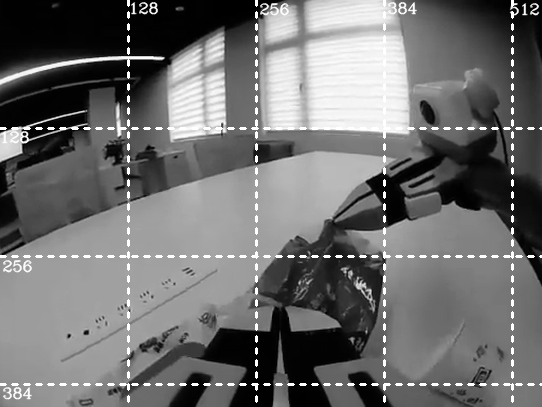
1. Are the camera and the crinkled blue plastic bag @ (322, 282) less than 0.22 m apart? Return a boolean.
True
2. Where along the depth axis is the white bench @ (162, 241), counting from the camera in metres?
About 0.43 m.
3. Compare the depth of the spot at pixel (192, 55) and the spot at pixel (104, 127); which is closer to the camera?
The spot at pixel (192, 55).
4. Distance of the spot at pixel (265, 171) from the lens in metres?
About 1.07 m.
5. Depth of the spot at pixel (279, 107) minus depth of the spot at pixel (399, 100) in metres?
About 0.79 m.
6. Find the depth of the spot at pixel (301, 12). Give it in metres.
About 1.89 m.
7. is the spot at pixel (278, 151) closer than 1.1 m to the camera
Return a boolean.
False
